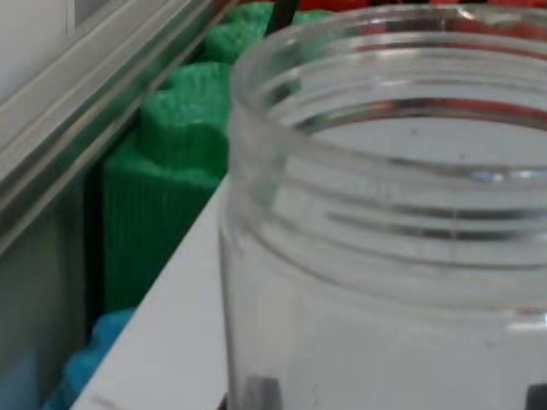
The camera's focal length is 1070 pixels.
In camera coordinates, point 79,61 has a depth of 77 cm.
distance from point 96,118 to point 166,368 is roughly 32 cm
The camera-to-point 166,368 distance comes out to 46 cm.
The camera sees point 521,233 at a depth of 11 cm.
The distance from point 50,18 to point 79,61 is 7 cm.
